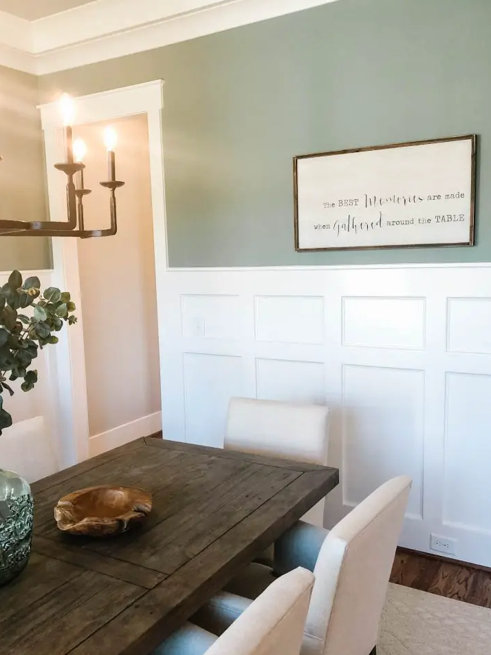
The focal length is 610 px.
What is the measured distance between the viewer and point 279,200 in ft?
9.85

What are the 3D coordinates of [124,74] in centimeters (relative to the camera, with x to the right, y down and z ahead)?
(-67, -140, 338)

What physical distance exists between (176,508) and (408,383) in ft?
4.79

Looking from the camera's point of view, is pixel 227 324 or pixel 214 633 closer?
pixel 214 633

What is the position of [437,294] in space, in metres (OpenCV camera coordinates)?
(0.83, -0.14, 2.65)

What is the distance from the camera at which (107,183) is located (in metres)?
1.78

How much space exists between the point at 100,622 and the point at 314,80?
249 centimetres

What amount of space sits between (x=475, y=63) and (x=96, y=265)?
106 inches

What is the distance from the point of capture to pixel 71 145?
1.55m

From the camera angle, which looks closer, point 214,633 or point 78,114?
point 214,633

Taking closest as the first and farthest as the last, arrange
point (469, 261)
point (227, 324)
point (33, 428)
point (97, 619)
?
1. point (97, 619)
2. point (33, 428)
3. point (469, 261)
4. point (227, 324)

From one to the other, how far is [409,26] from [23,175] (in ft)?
7.60

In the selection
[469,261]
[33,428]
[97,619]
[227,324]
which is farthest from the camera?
[227,324]

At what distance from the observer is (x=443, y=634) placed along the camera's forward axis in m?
2.24

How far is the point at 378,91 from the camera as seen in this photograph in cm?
271

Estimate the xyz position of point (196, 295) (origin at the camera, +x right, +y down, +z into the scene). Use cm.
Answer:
(-27, -18, 330)

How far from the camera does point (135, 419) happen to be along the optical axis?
4.62 meters

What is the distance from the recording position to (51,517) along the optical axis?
1.64m

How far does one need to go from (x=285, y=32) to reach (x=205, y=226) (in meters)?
1.00

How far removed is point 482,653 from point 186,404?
189 cm

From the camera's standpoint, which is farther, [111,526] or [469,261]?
[469,261]

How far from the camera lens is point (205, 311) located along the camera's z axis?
3282 mm

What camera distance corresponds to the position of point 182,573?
132cm
